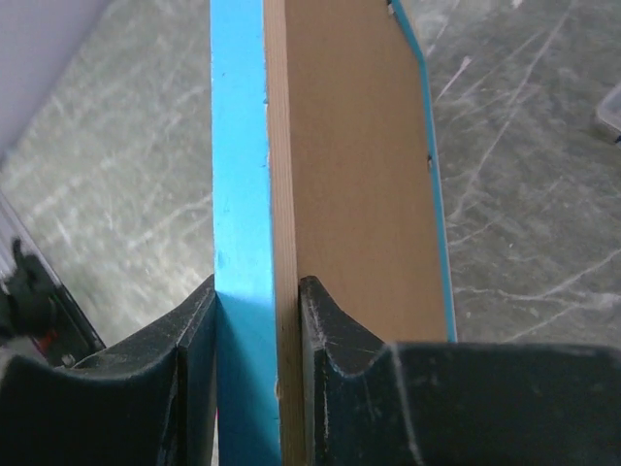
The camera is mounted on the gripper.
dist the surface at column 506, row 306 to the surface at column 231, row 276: 348 millimeters
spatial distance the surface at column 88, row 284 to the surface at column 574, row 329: 574 millimeters
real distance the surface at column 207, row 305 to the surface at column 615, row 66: 446 millimeters
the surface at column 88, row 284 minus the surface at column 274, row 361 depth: 460 millimeters
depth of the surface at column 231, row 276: 120 millimeters
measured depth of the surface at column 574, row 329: 379 millimeters
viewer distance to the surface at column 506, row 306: 398 millimeters
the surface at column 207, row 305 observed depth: 108 millimeters
